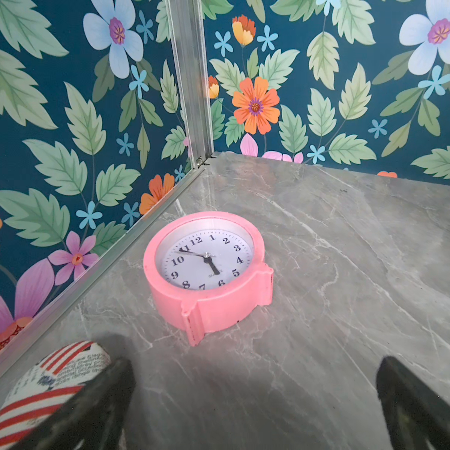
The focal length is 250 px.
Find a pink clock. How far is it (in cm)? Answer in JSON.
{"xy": [208, 272], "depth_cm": 21.3}
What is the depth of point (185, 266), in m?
0.218
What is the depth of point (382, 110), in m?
0.383
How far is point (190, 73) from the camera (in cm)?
41.6
